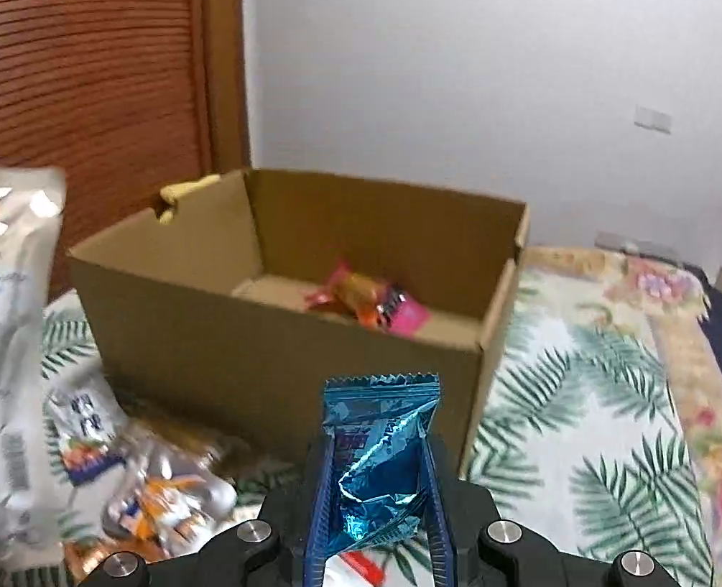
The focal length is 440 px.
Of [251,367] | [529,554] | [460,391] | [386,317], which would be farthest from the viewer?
[386,317]

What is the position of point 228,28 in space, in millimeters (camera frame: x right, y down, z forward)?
(-649, -1307, 1819)

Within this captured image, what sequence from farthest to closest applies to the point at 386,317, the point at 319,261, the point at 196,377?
the point at 319,261 > the point at 386,317 > the point at 196,377

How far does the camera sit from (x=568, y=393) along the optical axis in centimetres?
32.4

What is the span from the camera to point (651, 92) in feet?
4.762

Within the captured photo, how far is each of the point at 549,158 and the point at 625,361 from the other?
1.680 metres

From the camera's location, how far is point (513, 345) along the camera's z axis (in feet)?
1.260

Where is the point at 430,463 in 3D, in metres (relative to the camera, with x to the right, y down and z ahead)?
(0.017, 0.040, 0.100)

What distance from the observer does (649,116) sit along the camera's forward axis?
150.2 centimetres

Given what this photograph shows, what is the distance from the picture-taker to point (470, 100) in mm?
1797

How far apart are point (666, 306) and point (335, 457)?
3.858 feet

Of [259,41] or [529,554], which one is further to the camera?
[259,41]

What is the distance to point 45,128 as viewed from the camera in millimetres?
710

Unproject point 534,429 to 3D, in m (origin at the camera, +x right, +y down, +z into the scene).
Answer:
(0.127, 0.097, 0.294)

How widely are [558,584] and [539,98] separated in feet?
6.537

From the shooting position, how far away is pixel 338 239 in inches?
17.91

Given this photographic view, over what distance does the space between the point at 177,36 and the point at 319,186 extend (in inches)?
36.95

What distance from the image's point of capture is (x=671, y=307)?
0.956 m

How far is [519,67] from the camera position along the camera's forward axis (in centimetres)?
164.4

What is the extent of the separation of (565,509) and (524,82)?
1869mm

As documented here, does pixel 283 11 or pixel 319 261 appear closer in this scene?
pixel 319 261

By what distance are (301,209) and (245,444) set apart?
0.261 metres

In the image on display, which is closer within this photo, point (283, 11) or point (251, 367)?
point (251, 367)
